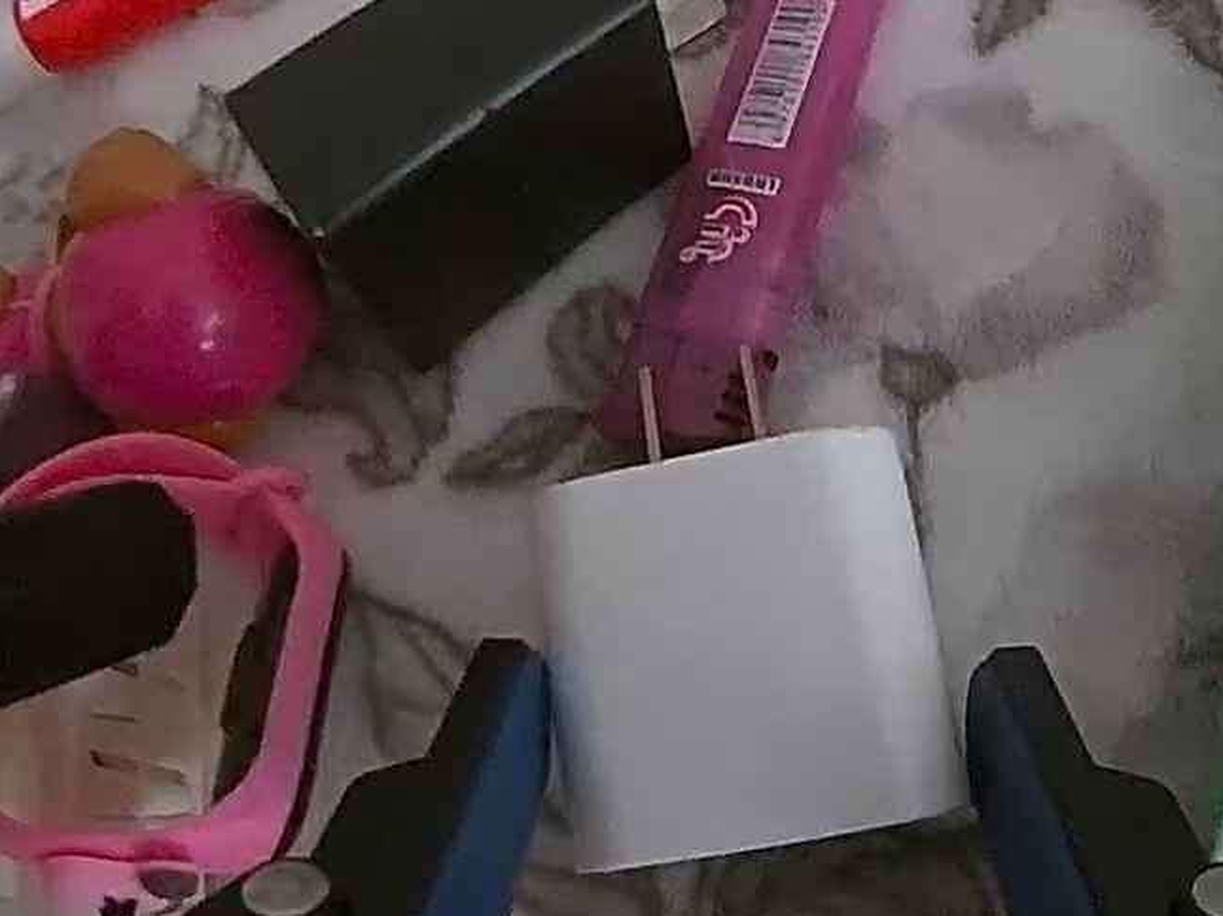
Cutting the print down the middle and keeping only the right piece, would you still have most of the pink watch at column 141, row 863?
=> no
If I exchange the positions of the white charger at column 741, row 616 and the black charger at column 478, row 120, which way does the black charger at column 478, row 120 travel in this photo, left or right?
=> right
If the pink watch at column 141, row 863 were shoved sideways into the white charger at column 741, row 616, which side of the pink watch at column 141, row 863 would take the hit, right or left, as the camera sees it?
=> right
